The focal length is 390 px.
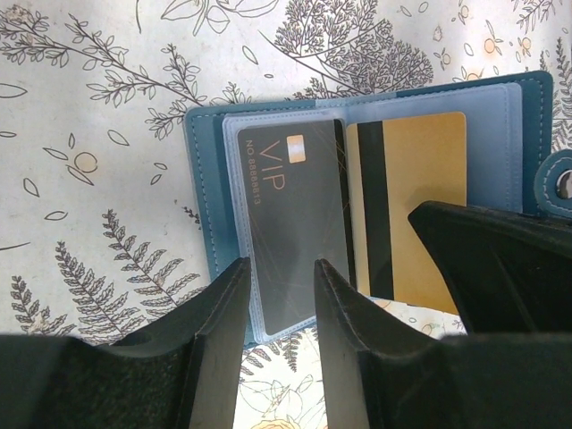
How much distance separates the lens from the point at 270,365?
7.04 inches

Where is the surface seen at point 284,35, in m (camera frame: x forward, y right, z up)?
(0.164, -0.001, 0.076)

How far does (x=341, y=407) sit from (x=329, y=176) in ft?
0.334

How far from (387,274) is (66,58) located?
0.507 feet

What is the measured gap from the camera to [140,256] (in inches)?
5.88

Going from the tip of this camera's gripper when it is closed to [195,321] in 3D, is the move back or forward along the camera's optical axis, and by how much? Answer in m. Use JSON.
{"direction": "back", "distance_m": 0.063}

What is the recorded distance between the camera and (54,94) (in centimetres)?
13.0

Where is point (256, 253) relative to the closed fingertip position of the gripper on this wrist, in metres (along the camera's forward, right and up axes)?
(0.003, -0.010, 0.005)

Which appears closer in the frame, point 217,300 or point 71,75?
point 217,300

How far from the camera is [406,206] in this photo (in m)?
0.166

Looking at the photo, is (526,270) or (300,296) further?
(300,296)

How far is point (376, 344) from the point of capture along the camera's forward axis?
0.070 m

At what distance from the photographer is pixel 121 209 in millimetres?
144

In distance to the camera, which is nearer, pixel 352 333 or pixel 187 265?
pixel 352 333

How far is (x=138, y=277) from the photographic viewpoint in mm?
150

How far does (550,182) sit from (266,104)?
107 mm

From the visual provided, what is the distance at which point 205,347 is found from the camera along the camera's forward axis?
7.1cm

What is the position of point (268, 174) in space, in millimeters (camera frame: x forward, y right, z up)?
(151, -7, 15)

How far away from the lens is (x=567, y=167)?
4.83 inches

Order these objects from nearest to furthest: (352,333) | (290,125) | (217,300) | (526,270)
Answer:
(352,333) < (217,300) < (526,270) < (290,125)

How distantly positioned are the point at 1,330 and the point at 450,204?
172 millimetres

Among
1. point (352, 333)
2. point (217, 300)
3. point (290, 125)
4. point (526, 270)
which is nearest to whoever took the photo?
point (352, 333)

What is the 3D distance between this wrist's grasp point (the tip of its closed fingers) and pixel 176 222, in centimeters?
4.6

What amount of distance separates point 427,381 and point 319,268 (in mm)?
91

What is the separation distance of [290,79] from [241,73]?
0.87 inches

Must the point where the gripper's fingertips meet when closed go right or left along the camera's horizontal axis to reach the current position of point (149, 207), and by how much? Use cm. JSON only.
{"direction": "left", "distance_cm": 5.2}

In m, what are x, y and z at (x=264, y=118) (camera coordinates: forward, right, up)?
(0.150, -0.009, 0.037)
